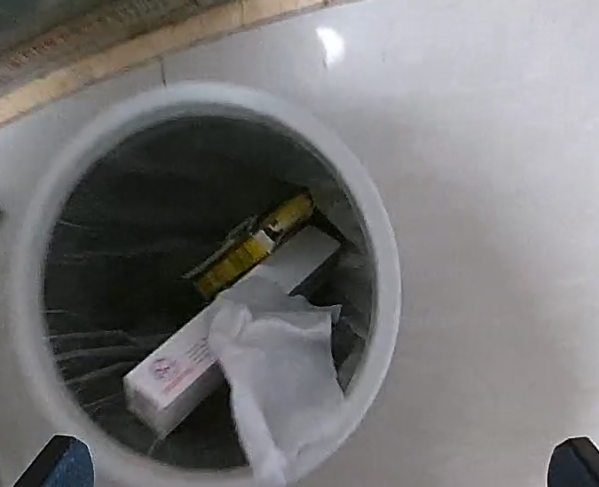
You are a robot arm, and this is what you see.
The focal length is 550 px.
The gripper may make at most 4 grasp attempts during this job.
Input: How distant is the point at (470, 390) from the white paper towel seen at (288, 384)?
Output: Roughly 0.295 m.
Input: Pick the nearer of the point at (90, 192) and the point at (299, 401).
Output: The point at (299, 401), it seems.
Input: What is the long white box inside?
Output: The long white box is inside the round bin.
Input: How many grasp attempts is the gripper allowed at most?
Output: The gripper is allowed at most 4 grasp attempts.
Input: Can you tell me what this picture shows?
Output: It is a view down into a round, white-rimmed bin with a dark liner, holding a long white box, a yellow and black package and a crumpled white tissue, on a pale shiny floor.
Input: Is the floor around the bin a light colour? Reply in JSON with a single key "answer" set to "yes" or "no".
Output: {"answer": "yes"}
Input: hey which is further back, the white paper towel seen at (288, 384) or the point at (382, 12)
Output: That's the point at (382, 12).
